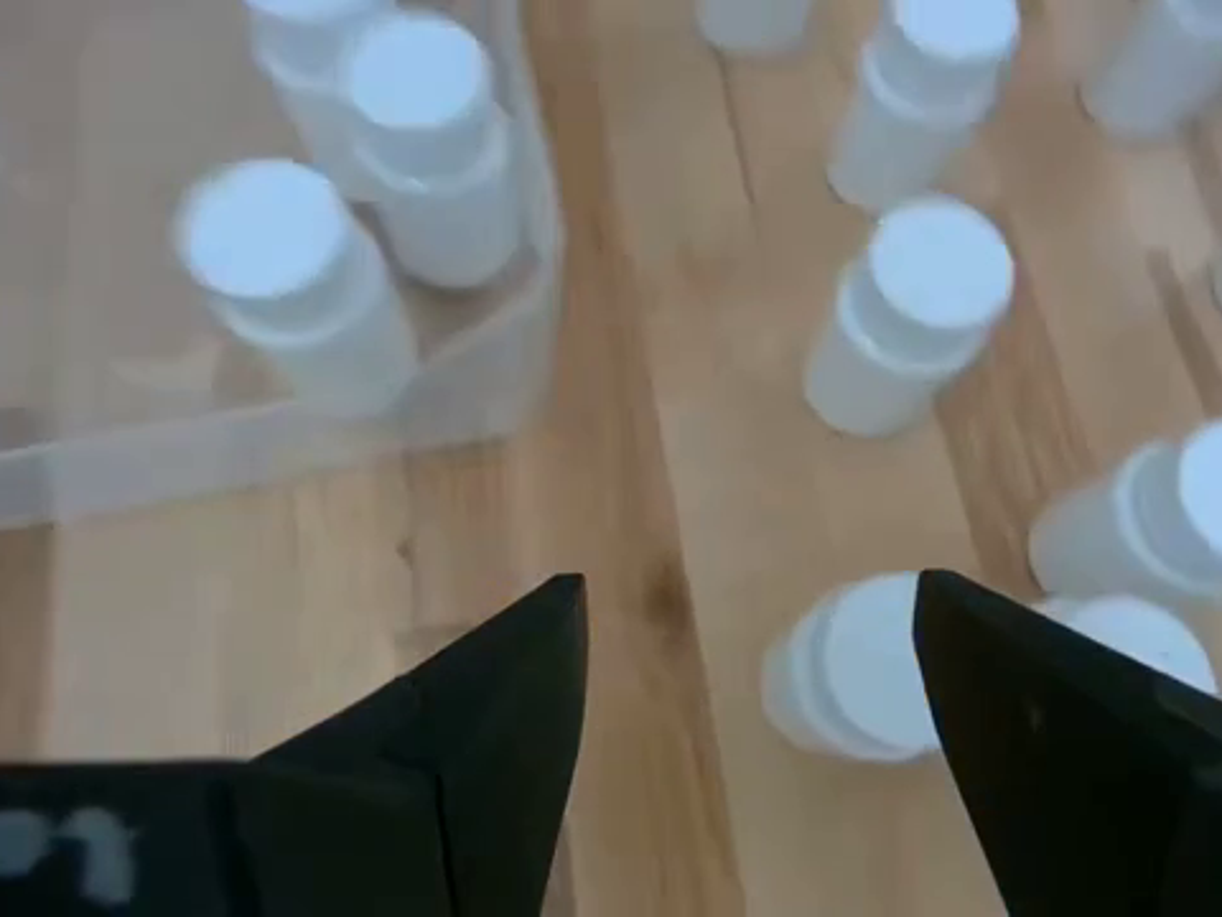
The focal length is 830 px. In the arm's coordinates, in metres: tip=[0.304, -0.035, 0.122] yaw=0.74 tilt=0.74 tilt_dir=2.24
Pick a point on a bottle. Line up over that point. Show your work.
Bottle: at (864, 668)
Going straight down, the gripper lands at: (693, 708)
Offset right in the picture ~ 0.029 m
Offset up in the picture ~ 0.001 m
Picture right, in the arm's axes = (cos(yaw), sin(yaw)) = (cos(0.74), sin(0.74)) = (0.738, 0.674)
Picture up, in the arm's axes = (-sin(yaw), cos(yaw)) = (-0.674, 0.738)
Move = offset right * picture right + offset up * picture up = 0.029 * (0.738, 0.674) + 0.001 * (-0.674, 0.738) = (0.021, 0.020) m
Target = tip + move = (0.304, -0.035) + (0.021, 0.020) = (0.325, -0.015) m
Length of the move = sqrt(0.021**2 + 0.020**2) = 0.029 m
Lined up before moving (within 0.02 m)? 0.029 >= 0.02, so no
